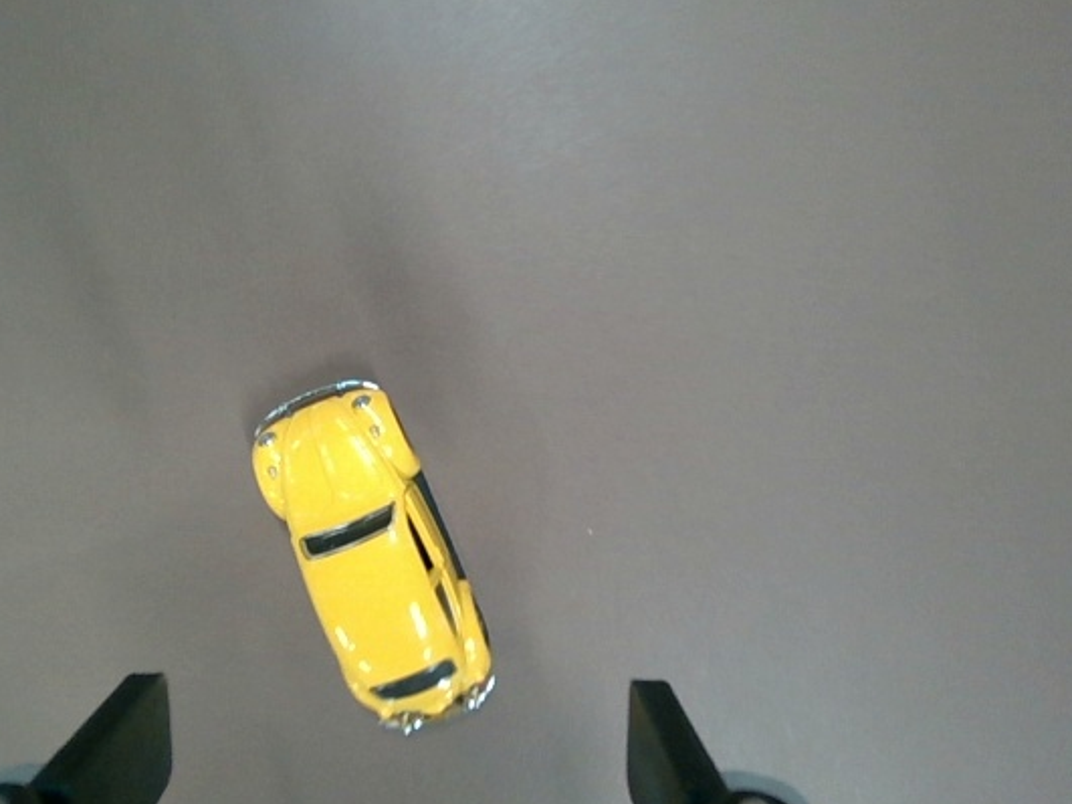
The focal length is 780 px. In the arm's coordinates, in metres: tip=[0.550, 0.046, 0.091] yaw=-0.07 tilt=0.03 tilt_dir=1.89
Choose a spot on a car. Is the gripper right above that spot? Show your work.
Car: pixel (374, 554)
Spot straight below the gripper: (419, 603)
Offset right in the image ~ -0.012 m
Offset up in the image ~ 0.014 m
Image right, in the arm's axes = (cos(yaw), sin(yaw)) = (cos(-0.07), sin(-0.07)) = (0.998, -0.070)
Image up, in the arm's axes = (-sin(yaw), cos(yaw)) = (0.070, 0.998)
Move = offset right * image right + offset up * image up = -0.012 * (0.998, -0.070) + 0.014 * (0.070, 0.998) = (-0.011, 0.015) m
Goal = tip + move = (0.550, 0.046) + (-0.011, 0.015) = (0.539, 0.061) m
Length of the move = sqrt((-0.011)**2 + 0.015**2) = 0.019 m
Lined up (within 0.02 m)? 0.019 < 0.02, so yes
